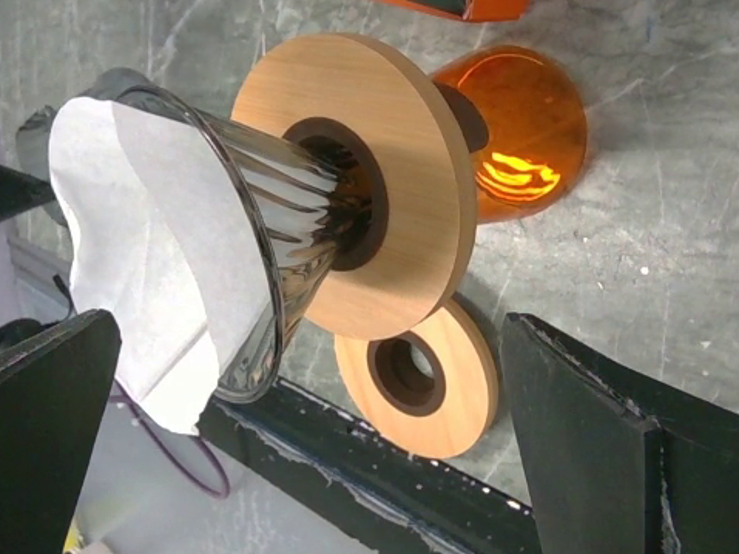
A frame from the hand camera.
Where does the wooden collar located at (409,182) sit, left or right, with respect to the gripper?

right

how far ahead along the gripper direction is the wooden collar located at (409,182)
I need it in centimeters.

8.2

